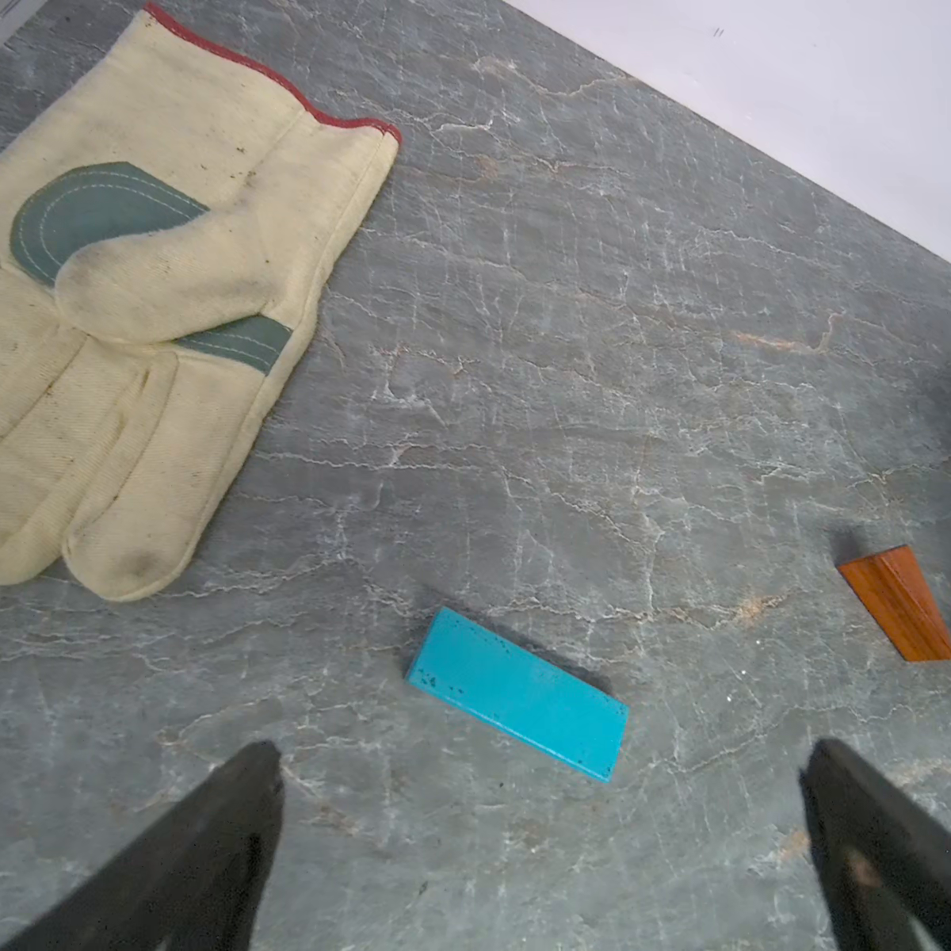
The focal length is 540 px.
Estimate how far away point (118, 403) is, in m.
0.199
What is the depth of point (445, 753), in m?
0.210
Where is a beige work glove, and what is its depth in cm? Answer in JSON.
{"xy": [47, 364], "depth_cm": 19.5}
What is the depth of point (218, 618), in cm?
19.8
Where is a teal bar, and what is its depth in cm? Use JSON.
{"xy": [471, 668], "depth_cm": 21.0}
